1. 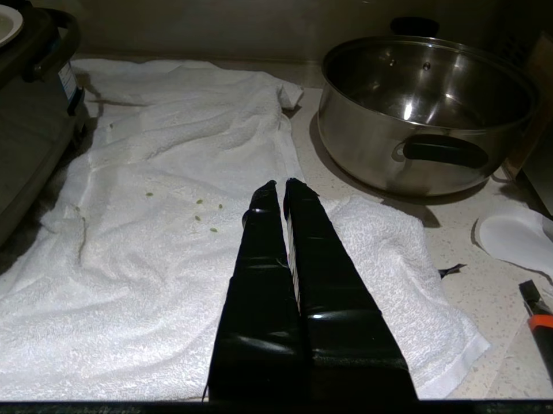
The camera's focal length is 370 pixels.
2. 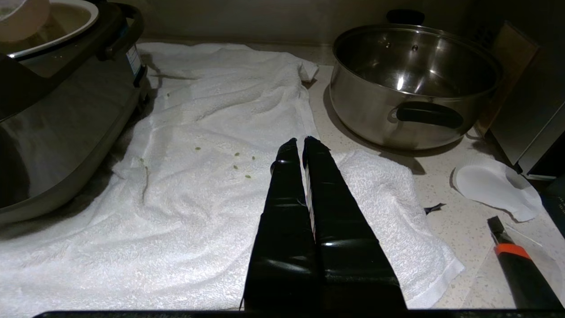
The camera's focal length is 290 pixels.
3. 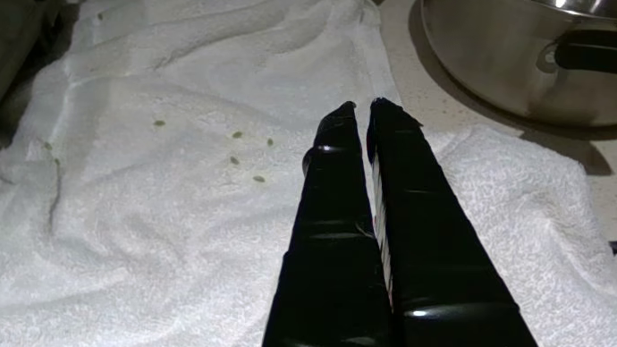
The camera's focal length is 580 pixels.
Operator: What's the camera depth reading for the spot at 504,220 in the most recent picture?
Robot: 29.7 cm
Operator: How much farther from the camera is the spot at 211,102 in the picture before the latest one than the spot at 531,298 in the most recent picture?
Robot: 22.5 cm
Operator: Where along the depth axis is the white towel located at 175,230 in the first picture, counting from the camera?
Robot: 39.6 cm
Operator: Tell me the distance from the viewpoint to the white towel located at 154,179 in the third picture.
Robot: 40.3 cm
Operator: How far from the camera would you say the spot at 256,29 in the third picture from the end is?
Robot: 63.1 cm
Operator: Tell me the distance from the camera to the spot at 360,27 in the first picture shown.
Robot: 61.6 cm
